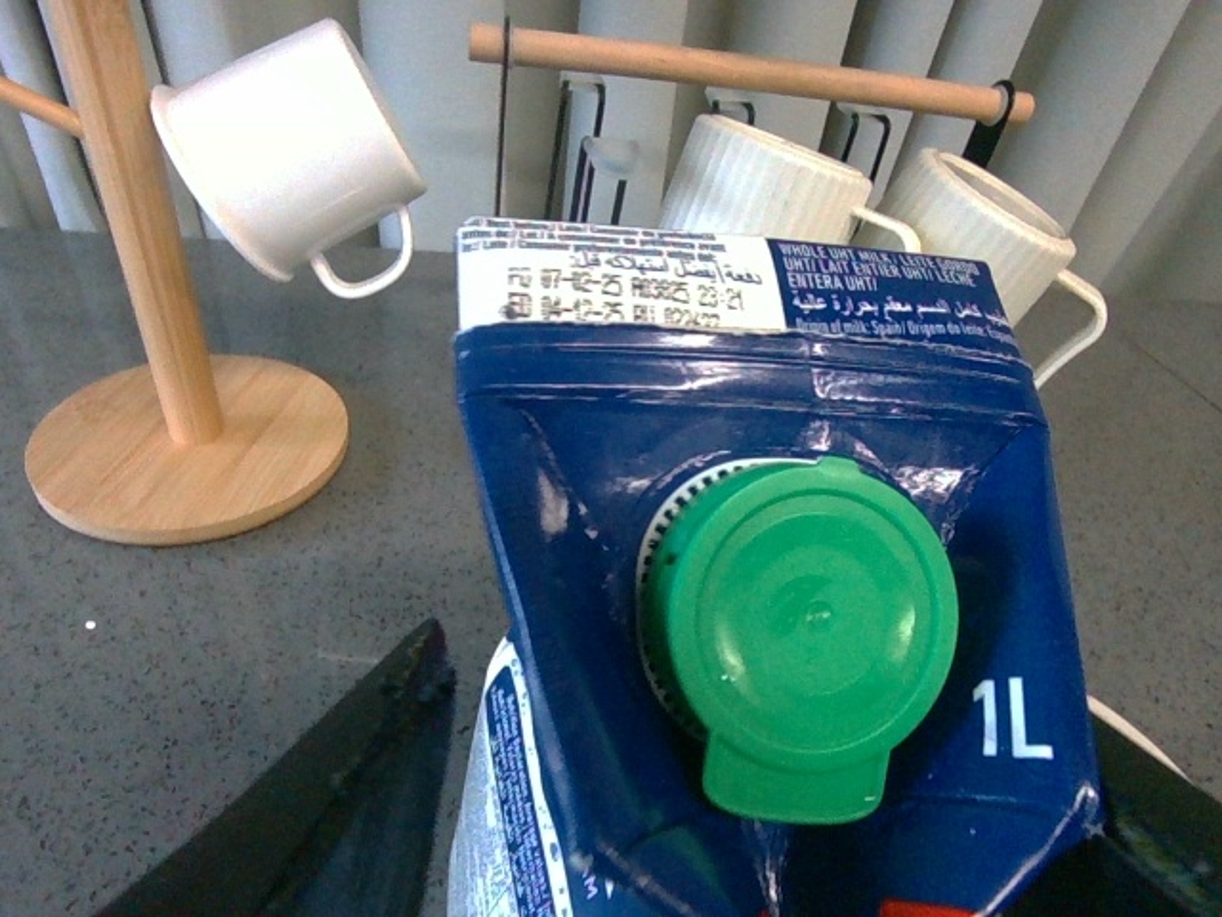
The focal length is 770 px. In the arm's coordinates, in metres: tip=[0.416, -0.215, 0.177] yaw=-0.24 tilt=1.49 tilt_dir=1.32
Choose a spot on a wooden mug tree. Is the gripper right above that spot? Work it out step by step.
Wooden mug tree: at (161, 365)
Where the gripper would land: (677, 630)
Gap right in the image ≈ -0.176 m
Gap up in the image ≈ 0.201 m
Image right, in the arm's axes = (cos(yaw), sin(yaw)) = (cos(-0.24), sin(-0.24)) = (0.971, -0.238)
Image up, in the arm's axes = (-sin(yaw), cos(yaw)) = (0.238, 0.971)
Move = gap right · image right + gap up · image up = -0.176 · (0.971, -0.238) + 0.201 · (0.238, 0.971) = (-0.123, 0.237) m
Goal = tip + move = (0.416, -0.215) + (-0.123, 0.237) = (0.293, 0.022) m
Length of the move = √((-0.123)² + 0.237²) = 0.267 m
Lined up (within 0.02 m)? 0.267 ≥ 0.02, so no
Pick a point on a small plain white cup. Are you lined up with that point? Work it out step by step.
Small plain white cup: at (289, 149)
Where the gripper would land: (677, 630)
Gap right in the image ≈ -0.115 m
Gap up in the image ≈ 0.190 m
Image right, in the arm's axes = (cos(yaw), sin(yaw)) = (cos(-0.24), sin(-0.24)) = (0.971, -0.238)
Image up, in the arm's axes = (-sin(yaw), cos(yaw)) = (0.238, 0.971)
Move = gap right · image right + gap up · image up = -0.115 · (0.971, -0.238) + 0.190 · (0.238, 0.971) = (-0.066, 0.212) m
Goal = tip + move = (0.416, -0.215) + (-0.066, 0.212) = (0.350, -0.003) m
Length of the move = √((-0.066)² + 0.212²) = 0.222 m
Lined up (within 0.02 m)? 0.222 ≥ 0.02, so no
